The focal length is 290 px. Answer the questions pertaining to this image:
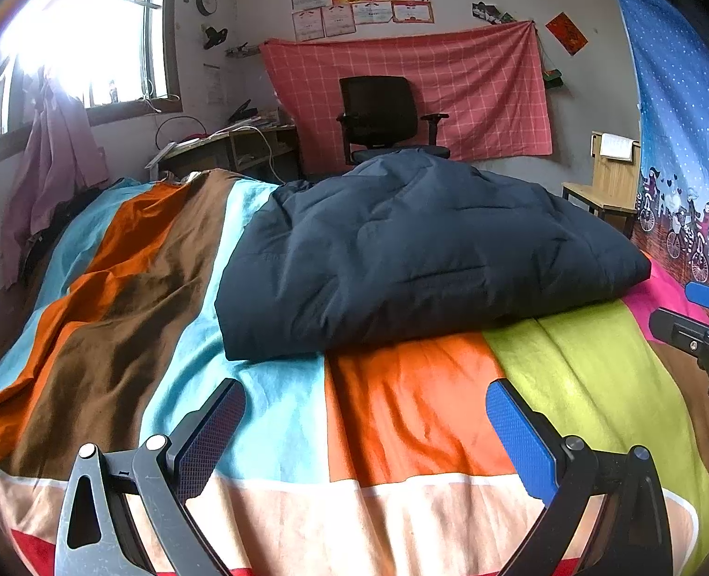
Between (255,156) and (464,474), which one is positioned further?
(255,156)

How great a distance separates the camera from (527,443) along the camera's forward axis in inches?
2.52

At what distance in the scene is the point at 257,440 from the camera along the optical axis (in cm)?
20.4

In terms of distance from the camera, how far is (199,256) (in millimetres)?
454

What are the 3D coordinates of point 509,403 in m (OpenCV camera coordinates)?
(0.052, 0.039, 0.081)

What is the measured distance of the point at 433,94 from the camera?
4.823ft

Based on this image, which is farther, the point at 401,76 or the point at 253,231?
the point at 401,76

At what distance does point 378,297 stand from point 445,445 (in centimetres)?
12.9

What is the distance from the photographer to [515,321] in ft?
0.835

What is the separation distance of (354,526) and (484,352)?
0.575 feet

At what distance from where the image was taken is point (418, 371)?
0.783 feet

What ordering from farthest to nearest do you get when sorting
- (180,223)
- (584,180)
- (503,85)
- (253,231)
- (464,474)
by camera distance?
(584,180) > (503,85) > (180,223) > (253,231) > (464,474)

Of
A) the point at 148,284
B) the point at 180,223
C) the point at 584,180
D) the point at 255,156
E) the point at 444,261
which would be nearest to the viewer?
the point at 444,261

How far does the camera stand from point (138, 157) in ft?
2.448

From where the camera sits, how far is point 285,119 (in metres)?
1.586

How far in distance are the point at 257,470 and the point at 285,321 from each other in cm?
12.7

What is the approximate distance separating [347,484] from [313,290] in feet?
0.515

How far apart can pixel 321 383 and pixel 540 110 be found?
7.154 feet

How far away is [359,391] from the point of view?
0.252 metres

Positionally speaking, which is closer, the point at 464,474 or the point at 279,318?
the point at 464,474

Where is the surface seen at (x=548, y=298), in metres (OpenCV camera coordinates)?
(0.183, 0.008, 0.226)

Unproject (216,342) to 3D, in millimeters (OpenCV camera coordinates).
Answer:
(-160, 61, 298)

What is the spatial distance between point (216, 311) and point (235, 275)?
0.041 metres
